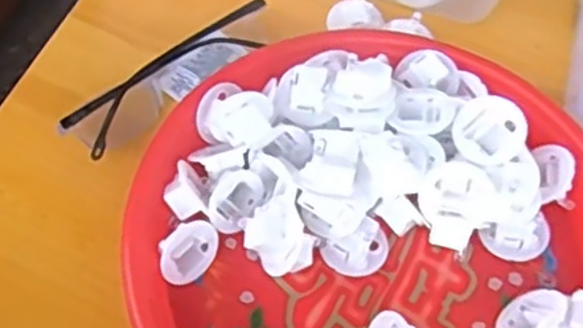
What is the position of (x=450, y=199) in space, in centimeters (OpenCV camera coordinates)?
(7.4, 1.6, 38.4)

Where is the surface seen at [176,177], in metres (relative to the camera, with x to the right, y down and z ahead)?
(-0.057, 0.007, 0.377)

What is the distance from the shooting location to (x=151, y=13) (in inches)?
18.42

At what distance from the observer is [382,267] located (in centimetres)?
39.2

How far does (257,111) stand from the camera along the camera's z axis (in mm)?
383

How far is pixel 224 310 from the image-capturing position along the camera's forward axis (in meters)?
0.374

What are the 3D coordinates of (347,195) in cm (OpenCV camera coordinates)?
(2.5, 1.4, 37.2)

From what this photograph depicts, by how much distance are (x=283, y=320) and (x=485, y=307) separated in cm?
9.7

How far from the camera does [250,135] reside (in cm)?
38.7

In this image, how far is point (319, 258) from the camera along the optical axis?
0.389 meters

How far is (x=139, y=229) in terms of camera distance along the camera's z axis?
366 mm

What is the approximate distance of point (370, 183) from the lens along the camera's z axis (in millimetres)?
382

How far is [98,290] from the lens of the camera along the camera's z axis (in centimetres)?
37.5

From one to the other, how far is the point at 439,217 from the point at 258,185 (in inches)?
3.47
